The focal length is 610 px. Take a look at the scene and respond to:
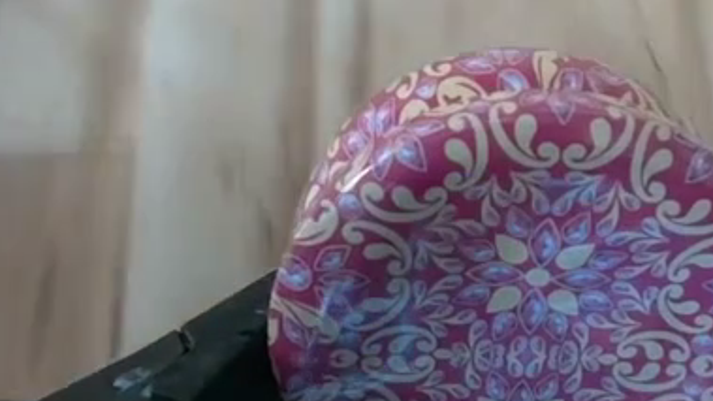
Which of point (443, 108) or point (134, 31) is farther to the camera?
point (134, 31)

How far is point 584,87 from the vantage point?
6.8cm

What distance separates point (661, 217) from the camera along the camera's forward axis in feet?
0.200

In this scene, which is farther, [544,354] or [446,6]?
[446,6]

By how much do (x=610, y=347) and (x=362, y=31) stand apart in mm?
96

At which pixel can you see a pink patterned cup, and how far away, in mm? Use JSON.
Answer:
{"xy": [529, 288], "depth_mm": 66}

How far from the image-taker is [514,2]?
13.5 centimetres

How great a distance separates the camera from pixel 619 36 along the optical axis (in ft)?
0.425

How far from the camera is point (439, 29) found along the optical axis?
0.137 m

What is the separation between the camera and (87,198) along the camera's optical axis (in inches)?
5.70

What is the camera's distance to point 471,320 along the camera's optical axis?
2.70 inches

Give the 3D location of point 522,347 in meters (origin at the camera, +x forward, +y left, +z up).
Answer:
(0.069, -0.019, -0.017)

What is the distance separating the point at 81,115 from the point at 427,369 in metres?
0.112

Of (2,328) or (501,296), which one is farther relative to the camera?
(2,328)

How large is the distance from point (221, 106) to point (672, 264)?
0.107 meters

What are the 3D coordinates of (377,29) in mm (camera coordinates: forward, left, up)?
(140, -5, 39)

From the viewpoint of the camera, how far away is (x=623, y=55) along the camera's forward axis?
12.9 cm
